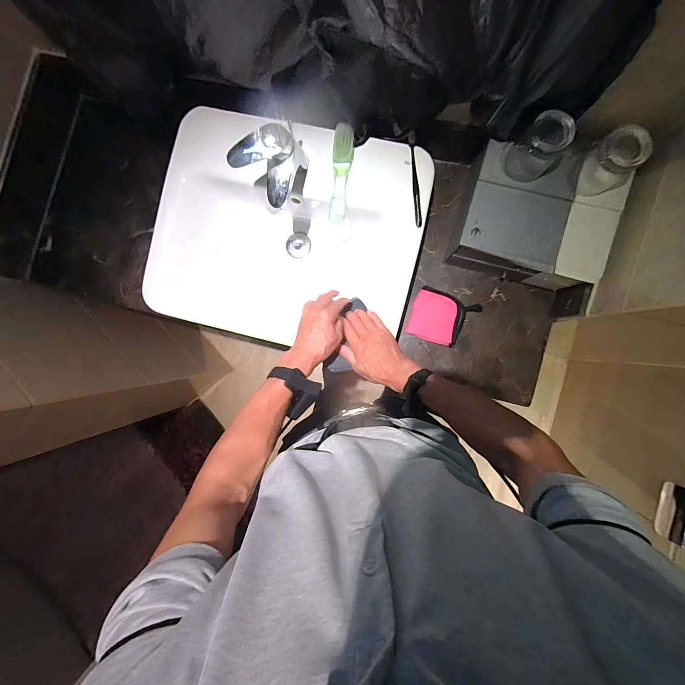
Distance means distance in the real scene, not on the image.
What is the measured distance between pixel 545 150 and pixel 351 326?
0.41 m

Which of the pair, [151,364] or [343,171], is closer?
[343,171]

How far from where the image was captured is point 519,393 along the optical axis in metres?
0.64

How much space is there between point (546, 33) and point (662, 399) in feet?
3.15

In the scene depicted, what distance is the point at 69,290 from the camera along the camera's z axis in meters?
0.79

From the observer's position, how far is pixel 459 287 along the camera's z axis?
657 millimetres

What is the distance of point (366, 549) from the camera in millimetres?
209

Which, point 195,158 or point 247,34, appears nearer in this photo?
point 247,34

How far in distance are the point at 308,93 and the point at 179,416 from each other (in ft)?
4.10

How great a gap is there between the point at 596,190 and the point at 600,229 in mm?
64

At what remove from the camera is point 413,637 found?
153mm

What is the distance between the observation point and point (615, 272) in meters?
0.50

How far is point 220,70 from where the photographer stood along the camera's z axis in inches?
19.95

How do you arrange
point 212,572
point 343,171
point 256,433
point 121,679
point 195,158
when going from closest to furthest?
point 121,679
point 212,572
point 256,433
point 343,171
point 195,158

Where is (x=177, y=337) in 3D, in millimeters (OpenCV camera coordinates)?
(-636, -21, 1167)

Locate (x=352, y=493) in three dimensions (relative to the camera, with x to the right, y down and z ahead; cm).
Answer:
(0.9, 13.6, 27.3)

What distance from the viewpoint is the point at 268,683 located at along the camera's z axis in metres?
0.15

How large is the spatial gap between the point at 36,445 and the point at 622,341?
169.1cm

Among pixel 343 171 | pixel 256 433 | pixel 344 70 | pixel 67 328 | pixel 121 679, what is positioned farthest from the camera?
pixel 67 328

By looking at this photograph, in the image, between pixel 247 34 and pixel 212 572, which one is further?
pixel 247 34

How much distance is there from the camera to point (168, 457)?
1.32 metres

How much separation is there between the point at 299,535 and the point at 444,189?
697mm

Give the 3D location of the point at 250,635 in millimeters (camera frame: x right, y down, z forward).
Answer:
(-53, 169, 175)
